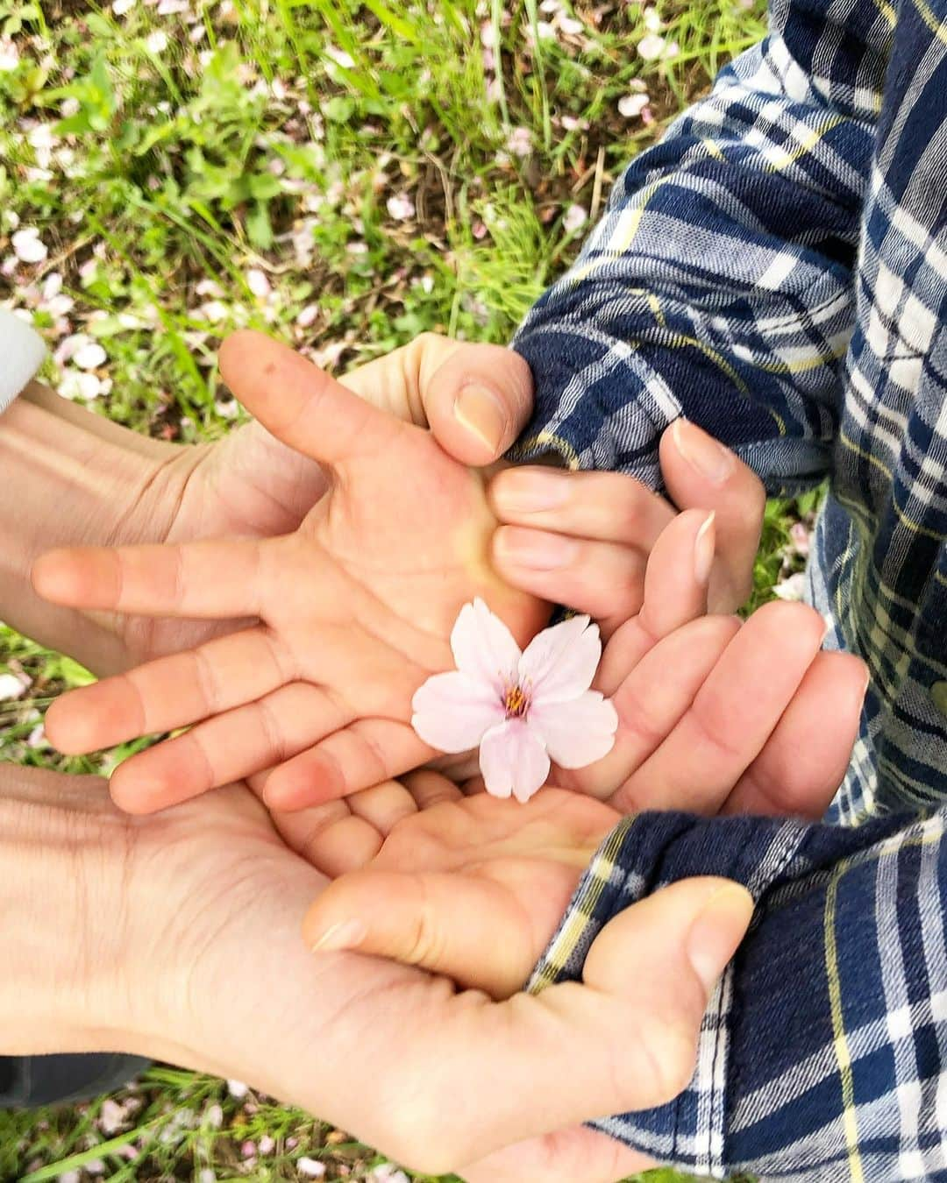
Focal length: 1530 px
will need to grip the shirt cuff at (592,400), how wide is it
Answer: 7.0 cm.
Let me know the depth of the shirt cuff at (592,400).
Answer: 50.2 cm.
